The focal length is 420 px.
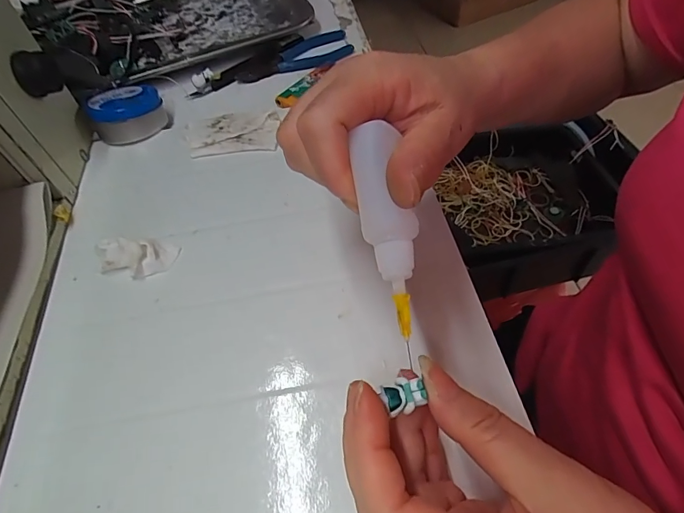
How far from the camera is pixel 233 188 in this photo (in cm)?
33.6

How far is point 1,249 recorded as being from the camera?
0.952 feet

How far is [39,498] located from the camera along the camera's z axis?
0.701ft

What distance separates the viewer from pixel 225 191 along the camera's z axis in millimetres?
334

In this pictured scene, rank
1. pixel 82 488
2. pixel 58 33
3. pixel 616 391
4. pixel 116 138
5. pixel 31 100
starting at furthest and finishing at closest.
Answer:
pixel 58 33 → pixel 116 138 → pixel 31 100 → pixel 616 391 → pixel 82 488

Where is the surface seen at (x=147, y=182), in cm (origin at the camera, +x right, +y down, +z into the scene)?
(-16.1, -6.1, 34.9)

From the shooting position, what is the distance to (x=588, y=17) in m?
0.29

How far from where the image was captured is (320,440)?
0.22 meters

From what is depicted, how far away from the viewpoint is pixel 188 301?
0.901 ft

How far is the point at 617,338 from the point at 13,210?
0.41 meters

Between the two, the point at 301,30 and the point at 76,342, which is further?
the point at 301,30

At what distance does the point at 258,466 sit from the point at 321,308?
94 mm

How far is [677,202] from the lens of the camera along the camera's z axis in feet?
0.61

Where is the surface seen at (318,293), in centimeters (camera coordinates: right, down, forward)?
(-1.5, 2.4, 27.2)

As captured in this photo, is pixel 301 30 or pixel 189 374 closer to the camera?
pixel 189 374

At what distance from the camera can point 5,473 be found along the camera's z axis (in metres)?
0.22

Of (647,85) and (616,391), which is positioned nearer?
(616,391)

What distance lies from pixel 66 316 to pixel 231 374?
0.414 ft

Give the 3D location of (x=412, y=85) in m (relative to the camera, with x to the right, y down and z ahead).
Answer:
(0.031, -0.075, 0.185)

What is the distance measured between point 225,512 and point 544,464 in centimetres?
14.7

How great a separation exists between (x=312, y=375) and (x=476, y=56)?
0.20 metres

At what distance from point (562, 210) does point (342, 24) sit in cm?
41.4

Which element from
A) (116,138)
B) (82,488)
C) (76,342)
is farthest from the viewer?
(116,138)
